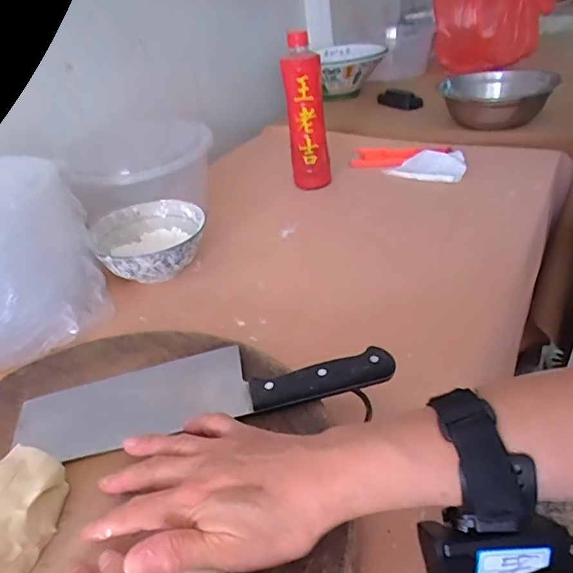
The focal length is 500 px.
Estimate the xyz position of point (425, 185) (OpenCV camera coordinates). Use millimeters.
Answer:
(220, -160, 796)

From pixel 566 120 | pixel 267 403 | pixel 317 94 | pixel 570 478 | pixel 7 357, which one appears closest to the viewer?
pixel 570 478

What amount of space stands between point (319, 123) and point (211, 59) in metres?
0.335

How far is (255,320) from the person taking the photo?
53.8 cm

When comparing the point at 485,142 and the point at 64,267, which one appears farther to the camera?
the point at 485,142

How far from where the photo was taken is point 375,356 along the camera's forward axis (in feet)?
1.263

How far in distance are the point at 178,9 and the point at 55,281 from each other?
0.603 metres

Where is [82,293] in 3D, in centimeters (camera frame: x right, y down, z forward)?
(-22.7, 0.8, 55.7)

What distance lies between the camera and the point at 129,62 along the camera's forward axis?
2.892 ft

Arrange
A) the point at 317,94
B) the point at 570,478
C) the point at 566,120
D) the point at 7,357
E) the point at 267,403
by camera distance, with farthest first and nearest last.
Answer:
the point at 566,120
the point at 317,94
the point at 7,357
the point at 267,403
the point at 570,478

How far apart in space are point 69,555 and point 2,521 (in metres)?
0.045

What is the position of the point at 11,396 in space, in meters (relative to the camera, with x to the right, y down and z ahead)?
(-0.233, 0.093, 0.425)

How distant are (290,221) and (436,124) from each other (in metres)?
0.391

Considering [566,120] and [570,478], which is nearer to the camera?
[570,478]

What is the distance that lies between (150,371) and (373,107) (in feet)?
3.132

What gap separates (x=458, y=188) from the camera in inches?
31.10

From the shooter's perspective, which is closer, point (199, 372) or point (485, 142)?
point (199, 372)

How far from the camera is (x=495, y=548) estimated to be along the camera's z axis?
0.265 meters

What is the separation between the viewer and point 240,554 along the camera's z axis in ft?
0.833

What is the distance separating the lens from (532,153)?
0.856 meters

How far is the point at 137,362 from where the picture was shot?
0.445 m

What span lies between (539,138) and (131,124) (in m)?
0.710

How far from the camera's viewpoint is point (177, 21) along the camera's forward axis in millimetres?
899
